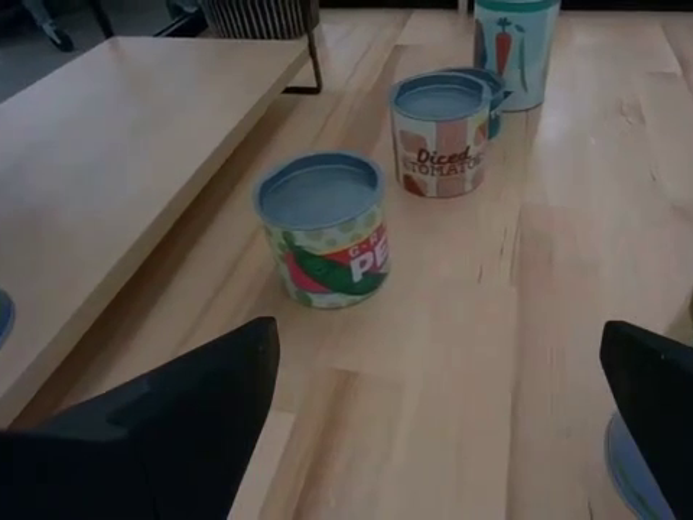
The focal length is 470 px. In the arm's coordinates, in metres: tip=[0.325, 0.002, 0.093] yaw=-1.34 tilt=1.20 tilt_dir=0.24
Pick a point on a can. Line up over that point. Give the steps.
Can: at (316, 197)
Spot straight below the gripper: (446, 516)
Offset right in the image ≈ -0.059 m
Offset up in the image ≈ 0.134 m
Image right, in the arm's axes = (cos(yaw), sin(yaw)) = (cos(-1.34), sin(-1.34)) = (0.229, -0.973)
Image up, in the arm's axes = (-sin(yaw), cos(yaw)) = (0.973, 0.229)
Move = offset right * image right + offset up * image up = -0.059 * (0.229, -0.973) + 0.134 * (0.973, 0.229) = (0.117, 0.088) m
Goal = tip + move = (0.325, 0.002) + (0.117, 0.088) = (0.442, 0.090) m
Length of the move = sqrt(0.117^2 + 0.088^2) = 0.146 m
Lined up already (within 0.02 m)? 0.146 >= 0.02, so no
